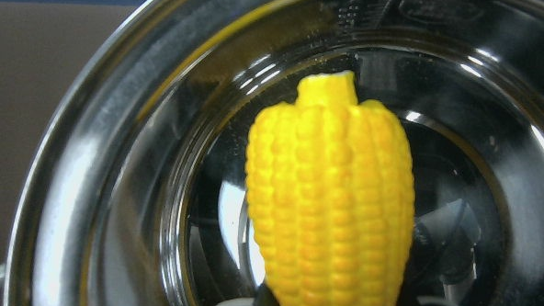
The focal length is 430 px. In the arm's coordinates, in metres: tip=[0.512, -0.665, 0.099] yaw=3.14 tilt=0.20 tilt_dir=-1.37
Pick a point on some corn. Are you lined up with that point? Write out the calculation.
Corn: pixel (329, 164)
Going straight down, the gripper lands at: (327, 279)
Gap right in the picture ≈ 0.001 m
Gap up in the picture ≈ 0.043 m
Picture right, in the arm's axes = (cos(yaw), sin(yaw)) = (cos(3.14), sin(3.14)) = (-1.000, 0.002)
Picture up, in the arm's axes = (-sin(yaw), cos(yaw)) = (-0.002, -1.000)
Move = gap right * picture right + gap up * picture up = 0.001 * (-1.000, 0.002) + 0.043 * (-0.002, -1.000) = (-0.001, -0.043) m
Goal = tip + move = (0.512, -0.665) + (-0.001, -0.043) = (0.511, -0.708) m
Length of the move = sqrt((-0.001)^2 + (-0.043)^2) = 0.043 m
Lined up (within 0.02 m)? 0.043 >= 0.02, so no
